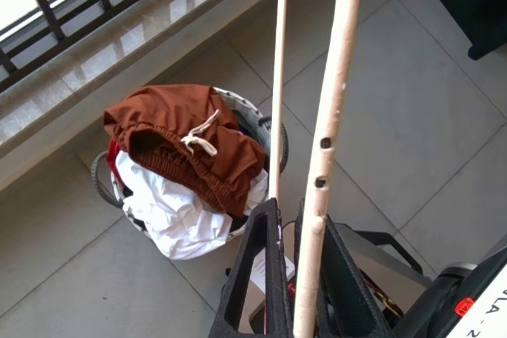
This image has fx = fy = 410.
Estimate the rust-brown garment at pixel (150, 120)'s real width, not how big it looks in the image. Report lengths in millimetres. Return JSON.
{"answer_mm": 303}
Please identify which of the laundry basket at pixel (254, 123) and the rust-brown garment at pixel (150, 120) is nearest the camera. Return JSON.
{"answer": "rust-brown garment"}
